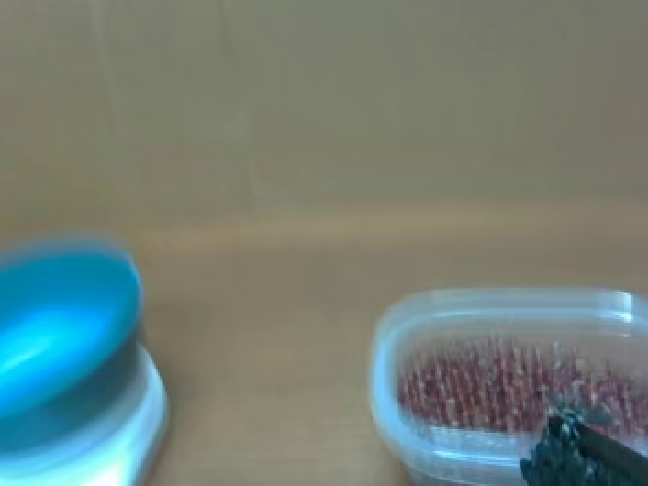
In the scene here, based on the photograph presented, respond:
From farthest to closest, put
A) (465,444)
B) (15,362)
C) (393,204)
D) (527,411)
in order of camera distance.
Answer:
1. (393,204)
2. (15,362)
3. (527,411)
4. (465,444)

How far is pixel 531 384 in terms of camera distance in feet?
1.148

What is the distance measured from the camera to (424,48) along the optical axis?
0.573 meters

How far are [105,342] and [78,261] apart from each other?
0.385 feet

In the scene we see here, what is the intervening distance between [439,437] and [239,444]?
137 mm

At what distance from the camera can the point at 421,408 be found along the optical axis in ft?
1.108

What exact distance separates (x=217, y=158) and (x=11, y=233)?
0.975 ft

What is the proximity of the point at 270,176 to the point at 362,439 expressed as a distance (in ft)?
1.123

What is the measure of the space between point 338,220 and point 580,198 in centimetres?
24.1

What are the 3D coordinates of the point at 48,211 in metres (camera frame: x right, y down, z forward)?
(-0.343, -0.039, 0.706)

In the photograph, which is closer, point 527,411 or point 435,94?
point 527,411

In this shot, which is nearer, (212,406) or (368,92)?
(212,406)

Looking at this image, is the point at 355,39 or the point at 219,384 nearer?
the point at 219,384

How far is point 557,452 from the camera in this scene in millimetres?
95

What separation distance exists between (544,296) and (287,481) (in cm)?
25.5

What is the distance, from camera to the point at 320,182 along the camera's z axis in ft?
2.130

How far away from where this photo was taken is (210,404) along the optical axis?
0.421 meters

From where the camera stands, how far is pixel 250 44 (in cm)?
58.7

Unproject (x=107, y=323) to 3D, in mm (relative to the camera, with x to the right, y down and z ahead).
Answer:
(-157, 59, 419)

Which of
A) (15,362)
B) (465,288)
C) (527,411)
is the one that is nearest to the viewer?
(527,411)

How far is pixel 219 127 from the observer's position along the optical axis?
63.2 cm

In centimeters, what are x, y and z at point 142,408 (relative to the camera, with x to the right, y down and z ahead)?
(-11.8, 10.7, 37.6)

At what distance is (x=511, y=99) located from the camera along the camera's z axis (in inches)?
23.14
